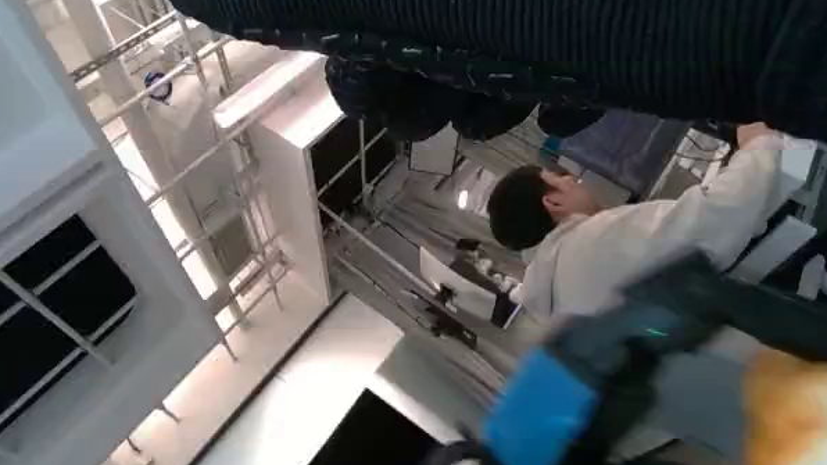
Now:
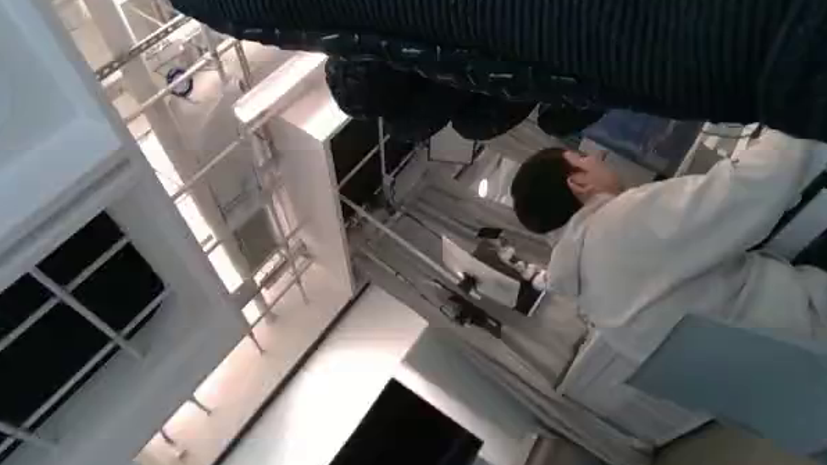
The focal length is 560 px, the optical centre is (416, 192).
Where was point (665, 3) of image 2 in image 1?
on the gripper
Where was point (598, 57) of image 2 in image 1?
on the gripper
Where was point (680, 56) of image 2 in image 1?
on the gripper
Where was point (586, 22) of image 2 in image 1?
on the gripper
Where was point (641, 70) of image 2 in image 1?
on the gripper
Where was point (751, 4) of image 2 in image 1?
on the gripper
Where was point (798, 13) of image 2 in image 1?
on the gripper
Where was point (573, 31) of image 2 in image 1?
on the gripper
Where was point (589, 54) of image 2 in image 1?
on the gripper
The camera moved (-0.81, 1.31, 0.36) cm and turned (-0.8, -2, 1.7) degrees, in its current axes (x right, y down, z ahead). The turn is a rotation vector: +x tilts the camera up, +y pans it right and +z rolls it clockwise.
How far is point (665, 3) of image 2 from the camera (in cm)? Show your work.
In image 1: it moves with the camera, so can't triangulate
Depth ≈ 5.9 cm
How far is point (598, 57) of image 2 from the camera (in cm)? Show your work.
In image 1: it moves with the camera, so can't triangulate
Depth ≈ 6.4 cm
